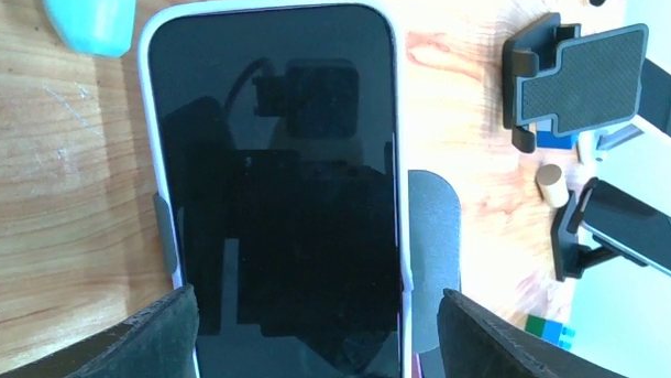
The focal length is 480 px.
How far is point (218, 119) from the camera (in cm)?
13.9
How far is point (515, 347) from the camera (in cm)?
9.8
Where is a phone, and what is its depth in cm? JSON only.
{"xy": [268, 68], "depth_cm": 13.5}
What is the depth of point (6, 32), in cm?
12.0
